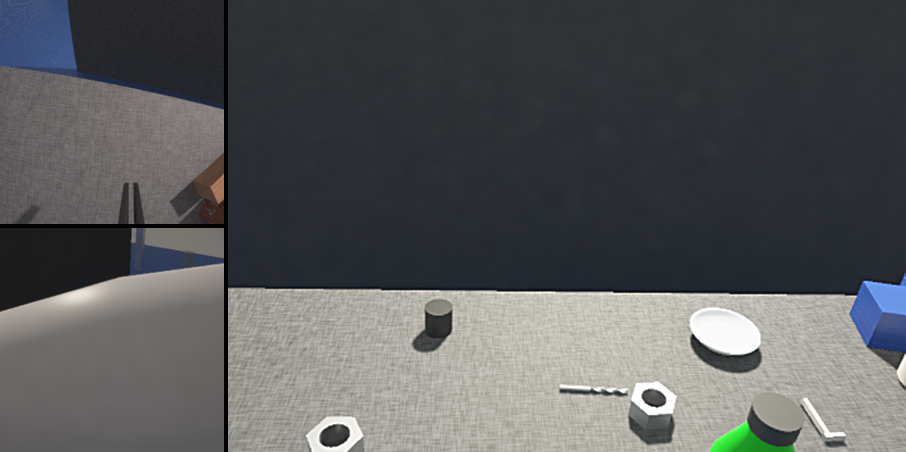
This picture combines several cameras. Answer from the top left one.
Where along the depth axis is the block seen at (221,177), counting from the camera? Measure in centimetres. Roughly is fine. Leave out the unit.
18
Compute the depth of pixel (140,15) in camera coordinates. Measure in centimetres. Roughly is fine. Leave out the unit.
51
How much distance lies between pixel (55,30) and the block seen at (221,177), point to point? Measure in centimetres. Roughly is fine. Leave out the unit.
132
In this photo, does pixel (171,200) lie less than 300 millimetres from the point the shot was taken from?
Yep
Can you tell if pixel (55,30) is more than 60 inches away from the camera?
Nope
